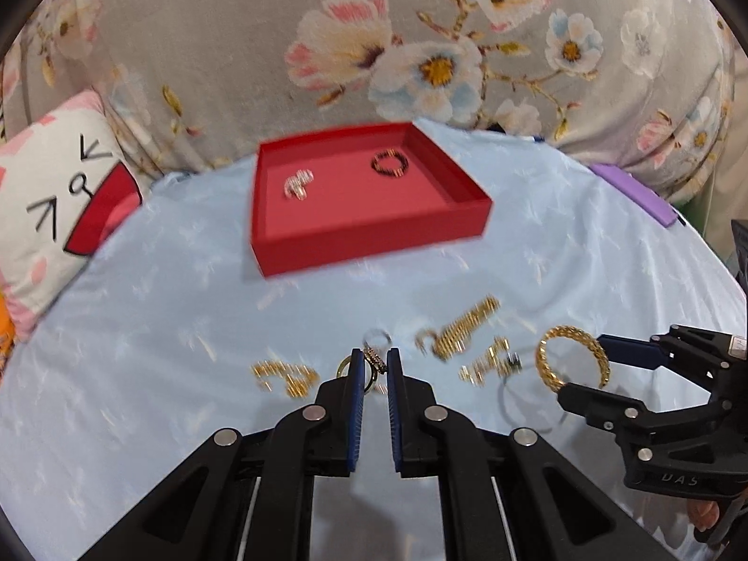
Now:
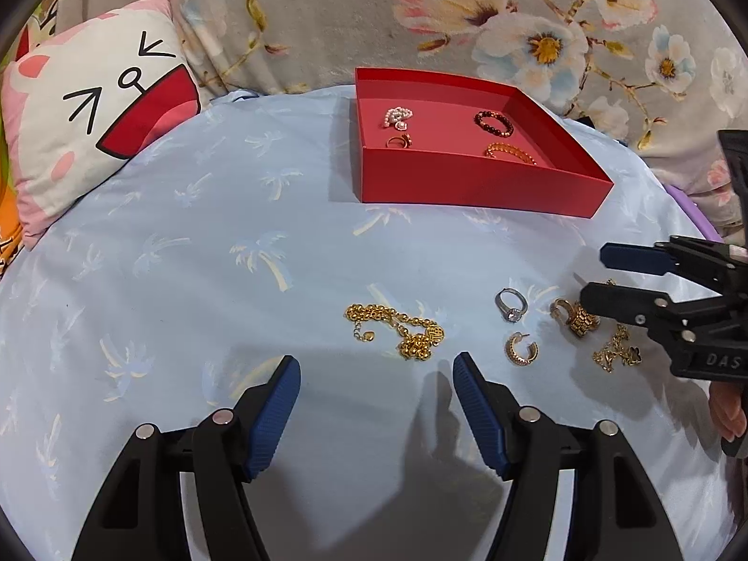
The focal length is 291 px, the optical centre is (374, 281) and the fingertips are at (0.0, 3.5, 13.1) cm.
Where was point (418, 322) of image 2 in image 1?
[299, 370]
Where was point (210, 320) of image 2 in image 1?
[169, 387]
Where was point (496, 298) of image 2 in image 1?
[363, 340]
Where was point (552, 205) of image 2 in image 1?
[437, 236]
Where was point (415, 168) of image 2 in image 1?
[302, 246]
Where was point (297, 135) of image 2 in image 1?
[217, 219]
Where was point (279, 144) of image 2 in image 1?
[204, 232]
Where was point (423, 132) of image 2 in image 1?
[321, 194]
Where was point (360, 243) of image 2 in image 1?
[262, 317]
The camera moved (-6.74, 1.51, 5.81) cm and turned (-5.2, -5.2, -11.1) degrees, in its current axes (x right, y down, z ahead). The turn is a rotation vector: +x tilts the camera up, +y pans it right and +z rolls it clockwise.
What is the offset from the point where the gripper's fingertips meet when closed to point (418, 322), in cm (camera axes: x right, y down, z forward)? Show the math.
Match in image 1: (299, 370)
Lens distortion: small
Corrected for the turn = (299, 370) rotated by (5.2, 5.2, 11.1) degrees = (315, 328)
Parallax in x = 315 - 418 = -103 px
Pixels from centre = 315 - 374 = -59 px
Depth = (focal length * move right - pixels from centre * move ahead) / parallax = (291 * (-6.74) - (-59) * 5.81) / (-103) = (-1961.34 - (-342.79)) / (-103) = -1618.55 / (-103) = 15.7 cm
Right of the camera = (x - centre x) * depth / focal length = (418 - 374) * 15.7 / 291 = 2.4 cm
Down from the camera = (y - centre y) * depth / focal length = (322 - 281) * 15.7 / 291 = 2.2 cm
Offset = (right, down, depth) - fingertips = (2.4, 2.2, 15.7) - (0.0, 3.5, 13.1) = (2.4, -1.3, 2.6) cm
Between the fingers? no
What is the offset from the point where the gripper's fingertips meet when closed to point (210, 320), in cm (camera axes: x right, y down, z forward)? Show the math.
Match in image 1: (169, 387)
Lens distortion: too large to triangulate
Depth by eye ≈ 13.9 cm
Right of the camera ≈ -8.9 cm
Down from the camera ≈ 2.1 cm
Offset = (right, down, depth) - fingertips = (-8.9, 2.1, 13.9) - (0.0, 3.5, 13.1) = (-8.9, -1.4, 0.8) cm
Between the fingers? no
